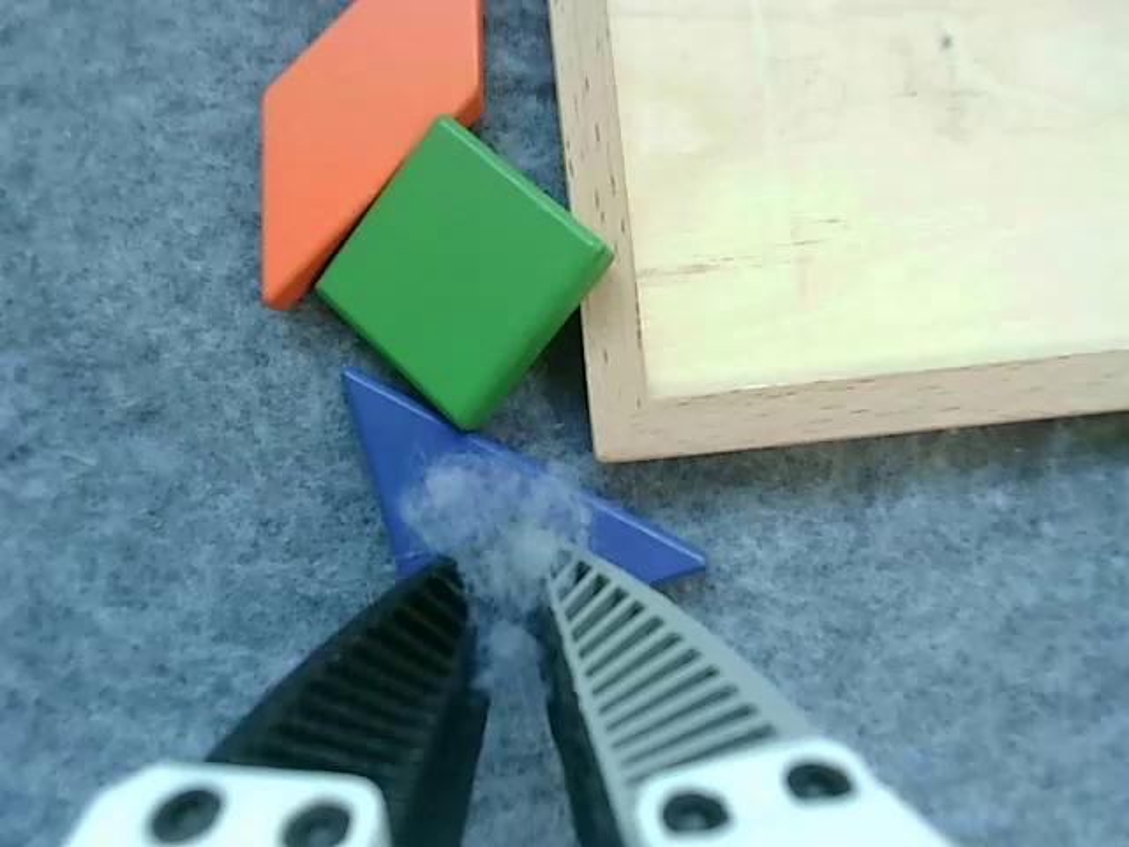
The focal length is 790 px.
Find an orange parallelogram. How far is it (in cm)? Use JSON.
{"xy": [362, 124], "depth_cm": 12.6}
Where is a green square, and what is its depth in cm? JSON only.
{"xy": [463, 265], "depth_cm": 11.9}
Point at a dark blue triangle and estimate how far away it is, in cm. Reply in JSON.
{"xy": [426, 479], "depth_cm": 12.3}
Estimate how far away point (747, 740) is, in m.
0.075
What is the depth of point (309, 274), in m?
0.128
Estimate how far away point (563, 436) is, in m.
0.131
